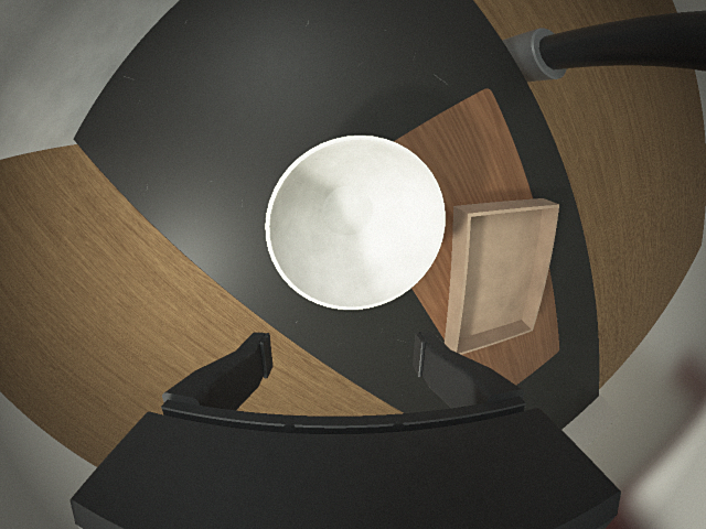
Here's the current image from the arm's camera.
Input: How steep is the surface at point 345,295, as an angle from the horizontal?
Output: 69 degrees
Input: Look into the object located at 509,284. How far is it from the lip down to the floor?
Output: 36 millimeters
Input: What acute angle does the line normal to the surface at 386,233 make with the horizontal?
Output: 46 degrees
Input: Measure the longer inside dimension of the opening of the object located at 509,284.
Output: 250 millimeters
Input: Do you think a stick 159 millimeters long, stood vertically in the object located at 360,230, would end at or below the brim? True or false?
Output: False
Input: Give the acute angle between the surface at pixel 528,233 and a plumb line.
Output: 90 degrees
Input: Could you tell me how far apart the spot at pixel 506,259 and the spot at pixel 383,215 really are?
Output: 246 millimeters
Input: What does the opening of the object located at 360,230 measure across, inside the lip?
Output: 187 millimeters
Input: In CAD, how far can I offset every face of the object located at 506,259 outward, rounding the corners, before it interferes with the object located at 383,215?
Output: 68 millimeters
